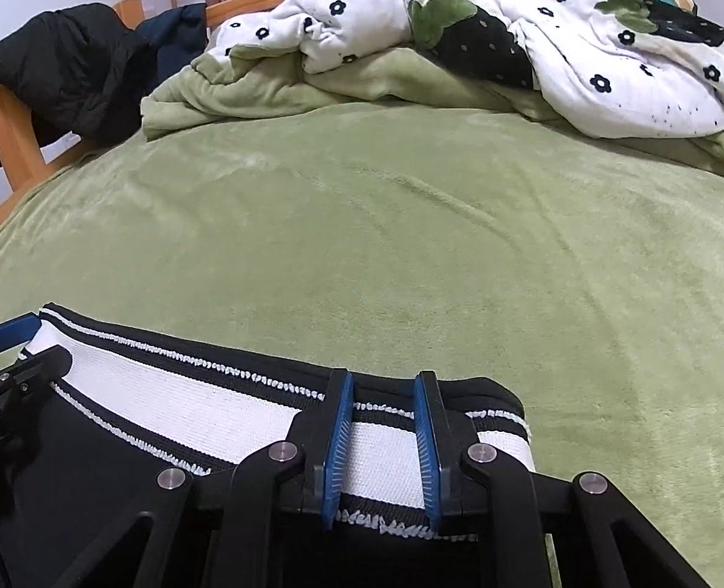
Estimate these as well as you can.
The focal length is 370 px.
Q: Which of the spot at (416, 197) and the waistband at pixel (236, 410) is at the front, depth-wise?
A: Going with the waistband at pixel (236, 410).
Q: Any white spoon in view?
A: No.
